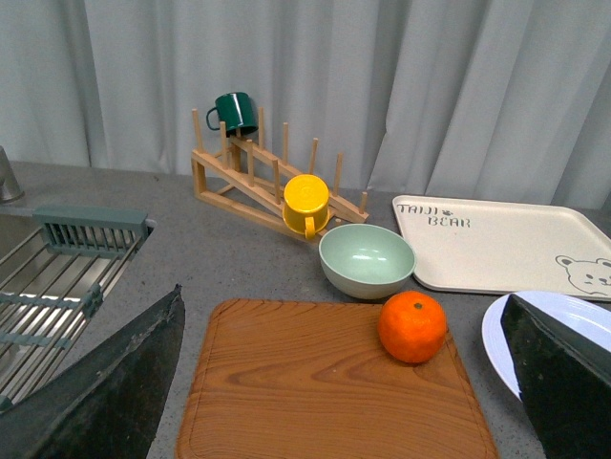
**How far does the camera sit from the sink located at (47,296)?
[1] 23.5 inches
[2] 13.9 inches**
[1] 23.5 inches

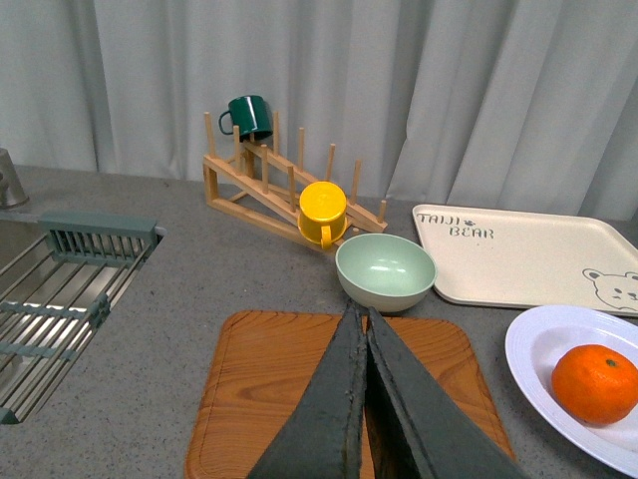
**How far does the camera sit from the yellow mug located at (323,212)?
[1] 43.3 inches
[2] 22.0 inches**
[2] 22.0 inches

